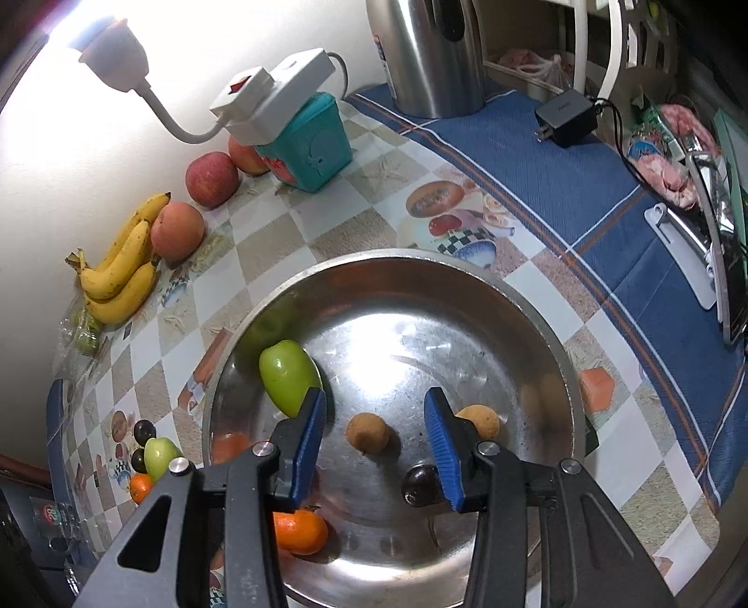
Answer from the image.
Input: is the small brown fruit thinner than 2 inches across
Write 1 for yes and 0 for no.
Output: 1
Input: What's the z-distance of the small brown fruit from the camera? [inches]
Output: Roughly 6 inches
